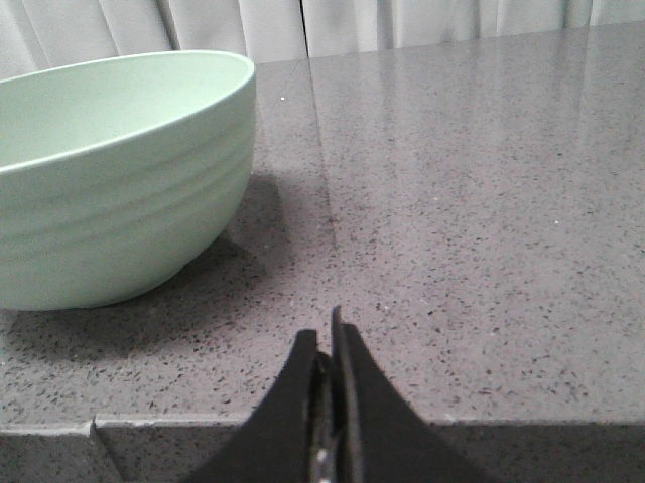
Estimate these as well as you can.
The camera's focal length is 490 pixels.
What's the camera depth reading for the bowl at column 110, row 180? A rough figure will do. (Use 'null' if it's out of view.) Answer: roughly 182 mm
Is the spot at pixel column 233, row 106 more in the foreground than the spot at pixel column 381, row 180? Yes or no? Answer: yes
